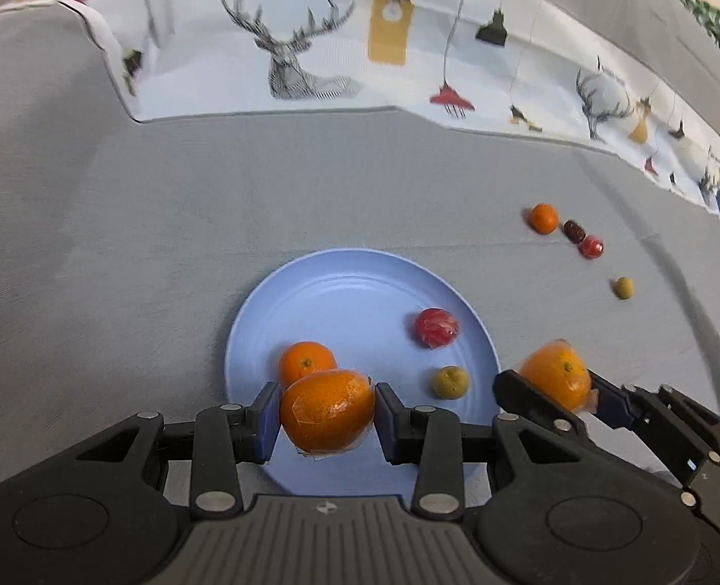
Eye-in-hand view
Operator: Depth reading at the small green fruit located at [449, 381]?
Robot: 10.3 inches
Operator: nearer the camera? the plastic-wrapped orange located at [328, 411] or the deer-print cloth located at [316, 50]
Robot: the plastic-wrapped orange
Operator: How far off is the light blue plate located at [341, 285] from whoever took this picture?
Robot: 11.5 inches
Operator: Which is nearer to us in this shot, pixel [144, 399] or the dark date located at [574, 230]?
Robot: pixel [144, 399]
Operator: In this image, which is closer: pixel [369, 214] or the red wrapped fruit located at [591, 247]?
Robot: pixel [369, 214]
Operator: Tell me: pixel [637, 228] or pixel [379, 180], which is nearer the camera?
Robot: pixel [379, 180]
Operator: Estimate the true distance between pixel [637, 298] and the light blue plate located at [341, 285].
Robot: 16.1 inches
